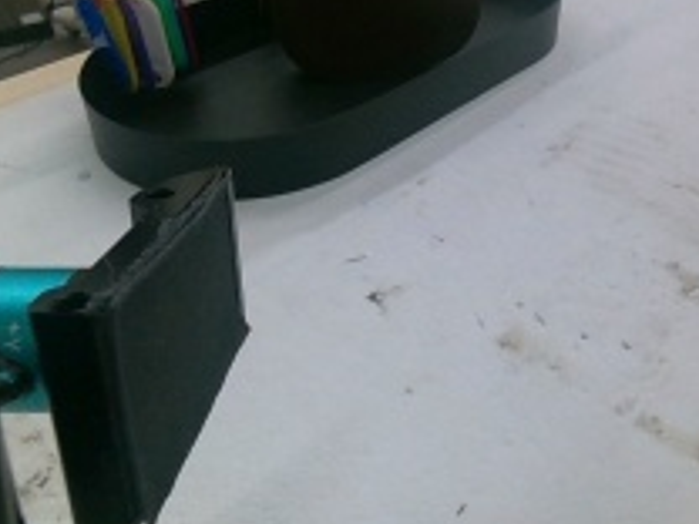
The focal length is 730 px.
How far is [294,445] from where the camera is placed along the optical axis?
0.722 feet

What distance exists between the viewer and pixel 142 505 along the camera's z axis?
0.08 meters

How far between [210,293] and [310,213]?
0.21 meters

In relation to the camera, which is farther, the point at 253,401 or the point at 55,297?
the point at 253,401

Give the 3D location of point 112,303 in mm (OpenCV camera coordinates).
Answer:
(-22, 4, 73)

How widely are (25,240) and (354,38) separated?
0.602ft

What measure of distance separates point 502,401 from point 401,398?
31 mm

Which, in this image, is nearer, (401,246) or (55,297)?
(55,297)

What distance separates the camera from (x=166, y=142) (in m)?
0.30

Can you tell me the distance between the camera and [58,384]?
74 mm

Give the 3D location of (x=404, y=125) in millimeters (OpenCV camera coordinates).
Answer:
(27, -64, 340)

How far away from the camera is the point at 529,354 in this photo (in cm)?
24.0

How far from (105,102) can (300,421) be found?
21.4 centimetres

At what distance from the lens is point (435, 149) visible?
340mm

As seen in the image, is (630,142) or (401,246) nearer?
(401,246)

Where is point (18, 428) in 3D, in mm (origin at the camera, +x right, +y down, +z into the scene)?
(-97, 49, 232)

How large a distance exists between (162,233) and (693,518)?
0.561 ft

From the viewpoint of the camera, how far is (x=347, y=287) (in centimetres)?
27.0

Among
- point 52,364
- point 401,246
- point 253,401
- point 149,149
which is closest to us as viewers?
point 52,364

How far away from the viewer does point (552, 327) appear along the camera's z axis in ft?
0.81

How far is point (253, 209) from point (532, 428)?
0.493 feet

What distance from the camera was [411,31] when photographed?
375 mm

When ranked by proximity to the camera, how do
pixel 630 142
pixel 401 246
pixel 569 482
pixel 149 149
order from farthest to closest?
pixel 630 142 → pixel 149 149 → pixel 401 246 → pixel 569 482
